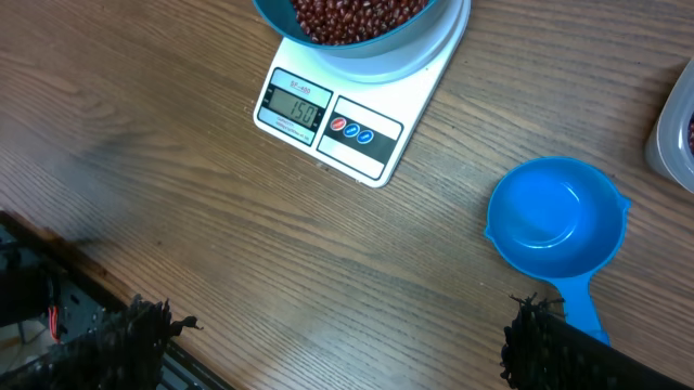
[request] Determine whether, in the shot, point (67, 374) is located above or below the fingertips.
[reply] In the shot, point (67, 374) is below the fingertips.
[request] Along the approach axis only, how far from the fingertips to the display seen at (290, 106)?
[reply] I'd say 27.6 centimeters.
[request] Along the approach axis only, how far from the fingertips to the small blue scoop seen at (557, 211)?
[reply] I'd say 18.2 centimeters.
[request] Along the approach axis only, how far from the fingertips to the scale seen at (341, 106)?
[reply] I'd say 25.7 centimeters.
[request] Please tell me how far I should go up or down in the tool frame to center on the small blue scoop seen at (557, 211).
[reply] Move the gripper 6.0 centimeters down.
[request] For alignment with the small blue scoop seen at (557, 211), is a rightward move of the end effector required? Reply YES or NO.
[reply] YES
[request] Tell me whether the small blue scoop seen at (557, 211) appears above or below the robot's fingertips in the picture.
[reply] In the picture, the small blue scoop seen at (557, 211) is above the robot's fingertips.
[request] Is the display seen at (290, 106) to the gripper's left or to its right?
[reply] Should be left.
